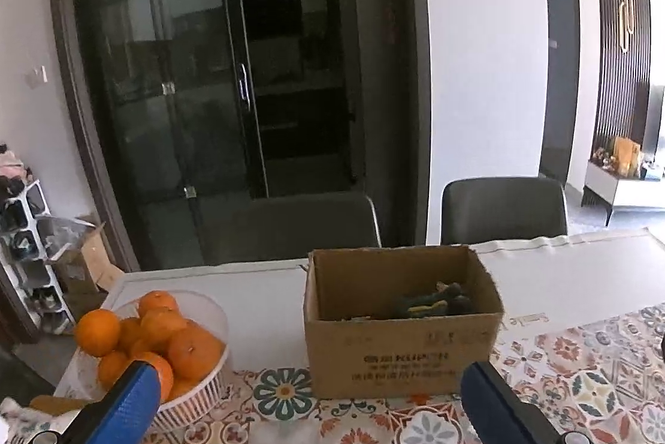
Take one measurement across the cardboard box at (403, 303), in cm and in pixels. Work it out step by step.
True size ≈ 20.5 cm
Edge pixels: (402, 247), (406, 397)
Apparent size = √((406 − 402)² + (397 − 247)²) = 150 px
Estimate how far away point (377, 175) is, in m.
1.777
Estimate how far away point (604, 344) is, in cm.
47.2
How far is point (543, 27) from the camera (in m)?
1.126
